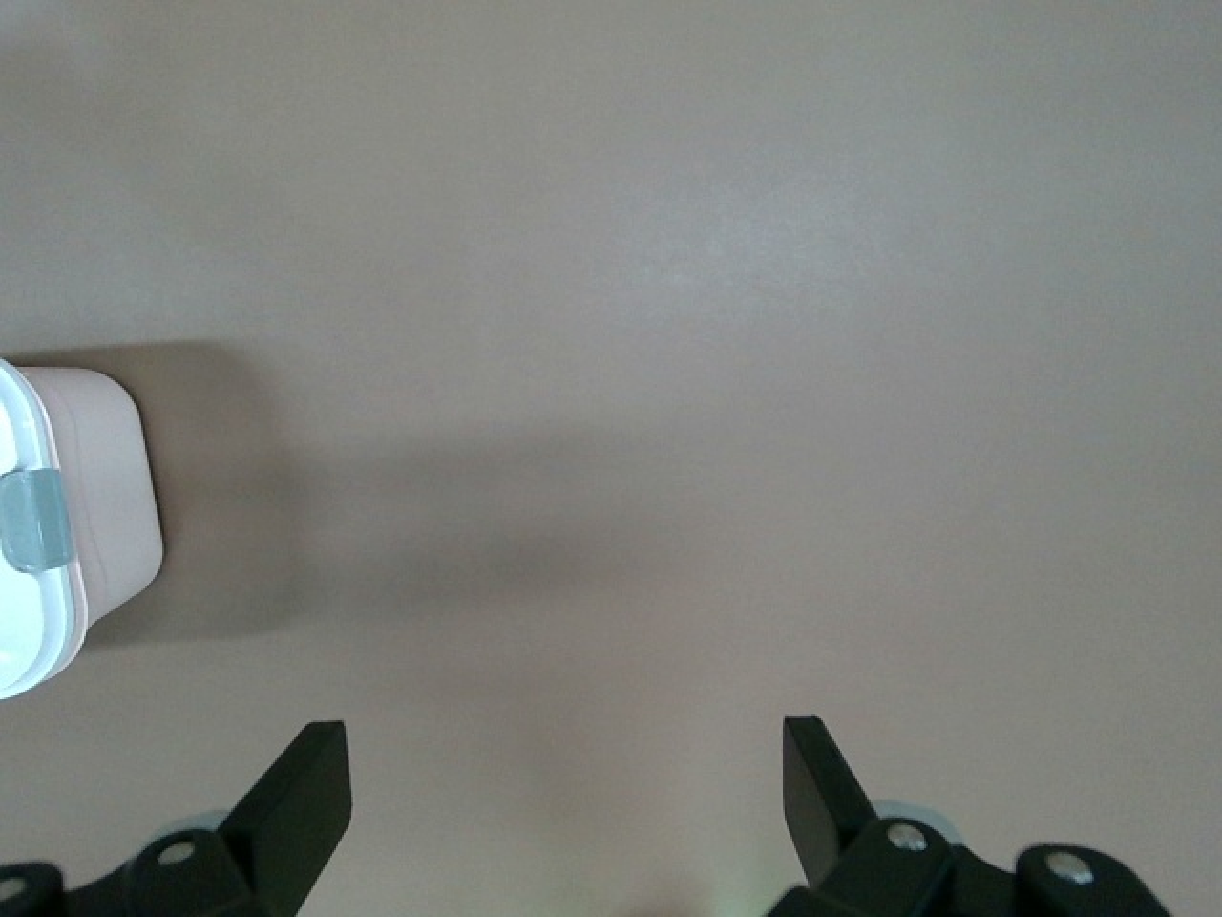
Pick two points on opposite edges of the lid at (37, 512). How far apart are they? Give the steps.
Actual span ≈ 20.0 cm
Edges: (37, 396), (37, 682)
Apparent span = 682 - 396 = 286 px
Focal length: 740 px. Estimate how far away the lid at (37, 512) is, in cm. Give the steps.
Distance from the camera = focal length * actual span / apparent span = 740 * 20.0 / 286 = 51.7 cm
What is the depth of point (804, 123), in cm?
56.4
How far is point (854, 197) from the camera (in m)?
0.572
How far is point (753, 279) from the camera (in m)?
0.586
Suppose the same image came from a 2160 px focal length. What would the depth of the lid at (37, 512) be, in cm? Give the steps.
Distance from the camera = focal length * actual span / apparent span = 2160 * 20.0 / 286 = 151.0 cm
